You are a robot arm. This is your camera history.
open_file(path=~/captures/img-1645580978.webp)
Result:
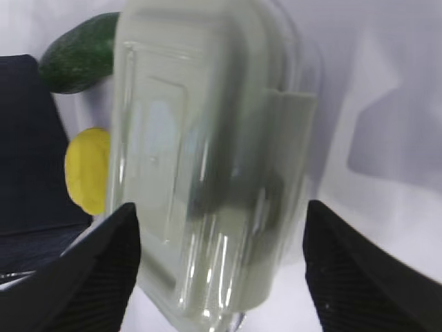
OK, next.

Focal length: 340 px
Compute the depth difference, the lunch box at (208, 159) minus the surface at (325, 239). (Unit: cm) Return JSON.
{"value_cm": 2.4}

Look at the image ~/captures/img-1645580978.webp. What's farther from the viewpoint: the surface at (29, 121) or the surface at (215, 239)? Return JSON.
{"value": "surface at (29, 121)"}

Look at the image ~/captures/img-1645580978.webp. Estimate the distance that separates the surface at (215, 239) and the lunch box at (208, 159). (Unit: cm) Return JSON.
{"value_cm": 3.0}

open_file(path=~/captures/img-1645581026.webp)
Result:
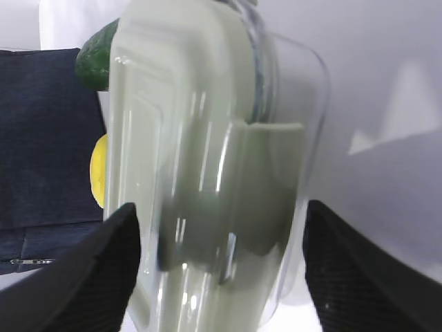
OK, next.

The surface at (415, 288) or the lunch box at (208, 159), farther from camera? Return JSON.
{"value": "lunch box at (208, 159)"}

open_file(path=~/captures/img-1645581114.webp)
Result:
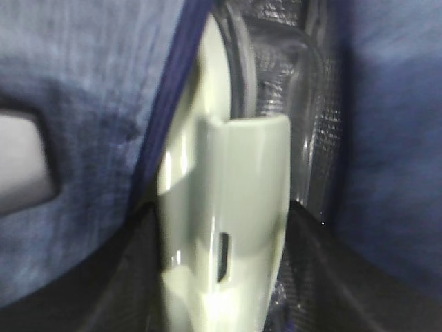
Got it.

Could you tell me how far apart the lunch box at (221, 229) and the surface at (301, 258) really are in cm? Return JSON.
{"value_cm": 2.4}

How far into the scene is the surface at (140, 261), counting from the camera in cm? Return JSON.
{"value_cm": 9.3}

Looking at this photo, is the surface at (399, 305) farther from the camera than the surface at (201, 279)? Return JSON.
{"value": false}

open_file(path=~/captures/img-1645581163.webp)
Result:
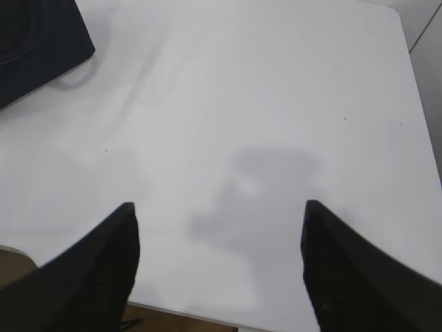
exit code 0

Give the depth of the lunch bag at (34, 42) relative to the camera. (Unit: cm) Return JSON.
{"value_cm": 37.7}

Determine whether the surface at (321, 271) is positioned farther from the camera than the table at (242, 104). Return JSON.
{"value": false}

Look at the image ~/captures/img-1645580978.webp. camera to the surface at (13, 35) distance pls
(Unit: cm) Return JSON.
{"value_cm": 49.4}

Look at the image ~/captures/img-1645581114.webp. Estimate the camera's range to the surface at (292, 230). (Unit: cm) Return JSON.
{"value_cm": 10.3}

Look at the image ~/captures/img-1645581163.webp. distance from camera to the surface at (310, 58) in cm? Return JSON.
{"value_cm": 54.0}

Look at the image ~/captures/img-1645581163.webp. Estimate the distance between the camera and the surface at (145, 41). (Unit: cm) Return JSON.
{"value_cm": 52.7}

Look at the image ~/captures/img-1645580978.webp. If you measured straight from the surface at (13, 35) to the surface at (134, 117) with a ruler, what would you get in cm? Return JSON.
{"value_cm": 45.3}

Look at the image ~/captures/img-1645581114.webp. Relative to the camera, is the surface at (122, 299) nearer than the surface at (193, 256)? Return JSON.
{"value": true}

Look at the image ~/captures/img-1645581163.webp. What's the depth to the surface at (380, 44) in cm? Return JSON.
{"value_cm": 57.8}

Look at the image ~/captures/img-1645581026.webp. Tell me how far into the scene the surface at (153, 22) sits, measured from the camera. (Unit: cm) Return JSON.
{"value_cm": 11.7}

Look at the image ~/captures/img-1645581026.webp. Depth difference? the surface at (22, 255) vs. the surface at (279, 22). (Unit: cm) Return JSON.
{"value_cm": 18.2}

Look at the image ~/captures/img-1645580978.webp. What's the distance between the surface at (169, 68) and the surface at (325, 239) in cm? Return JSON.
{"value_cm": 8.5}

